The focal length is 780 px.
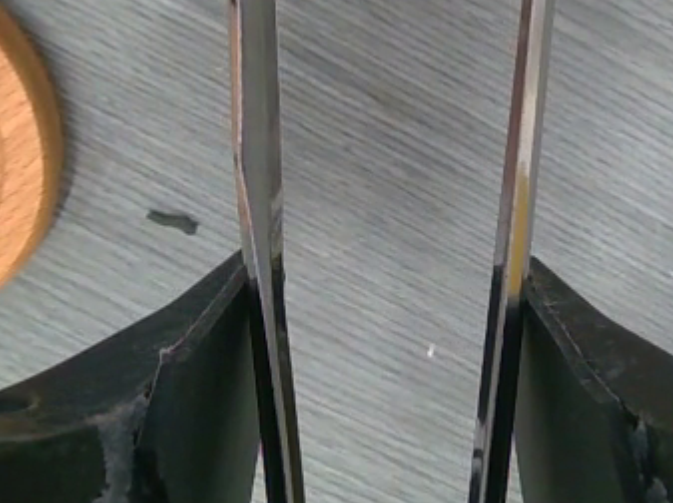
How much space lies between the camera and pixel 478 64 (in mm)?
184

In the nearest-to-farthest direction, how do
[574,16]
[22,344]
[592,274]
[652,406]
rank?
1. [652,406]
2. [574,16]
3. [592,274]
4. [22,344]

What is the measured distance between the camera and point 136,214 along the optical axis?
0.678 ft

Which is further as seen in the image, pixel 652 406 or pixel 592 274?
pixel 592 274

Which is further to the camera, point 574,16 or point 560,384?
point 574,16

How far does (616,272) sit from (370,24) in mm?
90

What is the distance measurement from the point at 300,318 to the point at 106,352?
0.118 m

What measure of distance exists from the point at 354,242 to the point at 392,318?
24mm

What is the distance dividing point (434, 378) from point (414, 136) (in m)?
0.068

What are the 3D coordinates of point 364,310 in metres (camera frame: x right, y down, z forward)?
(0.008, 0.015, 0.211)

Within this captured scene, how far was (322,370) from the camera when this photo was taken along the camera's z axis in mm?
219

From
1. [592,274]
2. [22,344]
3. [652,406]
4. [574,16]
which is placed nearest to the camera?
[652,406]

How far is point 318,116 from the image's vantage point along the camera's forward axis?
19.3 centimetres

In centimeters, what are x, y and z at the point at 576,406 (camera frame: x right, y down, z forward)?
(2.6, 1.7, 8.6)

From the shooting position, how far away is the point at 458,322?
0.210m

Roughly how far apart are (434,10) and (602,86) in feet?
0.148

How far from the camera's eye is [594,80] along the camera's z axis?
0.183 meters

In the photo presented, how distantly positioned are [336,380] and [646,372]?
0.139 meters

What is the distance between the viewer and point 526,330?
0.118 m

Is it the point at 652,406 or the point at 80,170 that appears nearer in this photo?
the point at 652,406

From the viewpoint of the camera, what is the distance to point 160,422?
0.271 feet

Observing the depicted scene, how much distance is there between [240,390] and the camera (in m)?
0.119

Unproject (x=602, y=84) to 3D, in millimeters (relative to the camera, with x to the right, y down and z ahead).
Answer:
(65, -40, 183)
